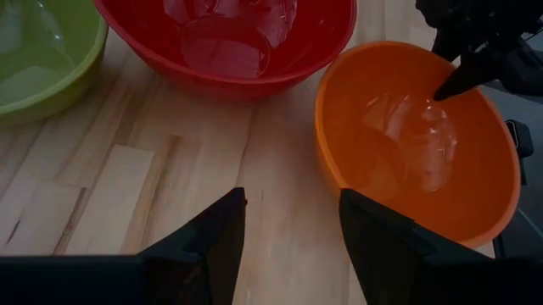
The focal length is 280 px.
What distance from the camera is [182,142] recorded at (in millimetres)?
305

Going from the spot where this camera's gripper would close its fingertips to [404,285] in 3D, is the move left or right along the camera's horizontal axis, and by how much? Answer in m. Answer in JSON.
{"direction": "right", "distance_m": 0.021}

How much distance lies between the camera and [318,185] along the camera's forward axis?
0.32 m

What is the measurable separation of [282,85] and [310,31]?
0.12m

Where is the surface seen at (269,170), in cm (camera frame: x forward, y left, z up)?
(31.4, 0.5, -1.8)

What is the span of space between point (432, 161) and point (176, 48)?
333 mm

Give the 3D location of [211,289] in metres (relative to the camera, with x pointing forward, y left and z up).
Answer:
(0.062, 0.014, -0.030)

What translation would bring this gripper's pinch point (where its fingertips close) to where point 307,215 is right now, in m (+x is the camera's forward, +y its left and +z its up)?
(0.195, -0.027, -0.048)

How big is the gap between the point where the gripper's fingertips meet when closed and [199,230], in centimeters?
5.0

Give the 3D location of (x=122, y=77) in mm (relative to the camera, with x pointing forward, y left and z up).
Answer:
(318, 176, 91)

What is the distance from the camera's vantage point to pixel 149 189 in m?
0.28

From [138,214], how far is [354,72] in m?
0.27

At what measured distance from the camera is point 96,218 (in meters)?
0.26

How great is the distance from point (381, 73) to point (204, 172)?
0.753 ft

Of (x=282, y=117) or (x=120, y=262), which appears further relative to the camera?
(x=282, y=117)

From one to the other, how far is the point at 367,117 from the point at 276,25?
16.5 centimetres

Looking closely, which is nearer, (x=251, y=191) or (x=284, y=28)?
(x=251, y=191)

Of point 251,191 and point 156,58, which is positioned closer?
point 156,58

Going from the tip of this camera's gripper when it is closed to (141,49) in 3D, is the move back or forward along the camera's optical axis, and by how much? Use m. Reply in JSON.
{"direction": "forward", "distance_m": 0.103}

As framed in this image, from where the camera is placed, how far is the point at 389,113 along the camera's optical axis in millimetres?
339

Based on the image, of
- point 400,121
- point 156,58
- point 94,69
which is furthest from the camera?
point 400,121

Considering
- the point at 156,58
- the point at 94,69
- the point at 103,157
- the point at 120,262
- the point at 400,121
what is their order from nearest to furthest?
1. the point at 120,262
2. the point at 156,58
3. the point at 94,69
4. the point at 103,157
5. the point at 400,121

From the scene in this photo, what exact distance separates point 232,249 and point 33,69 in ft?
1.15

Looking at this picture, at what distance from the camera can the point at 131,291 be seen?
0.116 feet

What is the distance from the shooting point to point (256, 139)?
12.82 inches

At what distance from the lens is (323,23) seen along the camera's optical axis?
0.31 m

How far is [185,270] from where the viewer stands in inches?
1.84
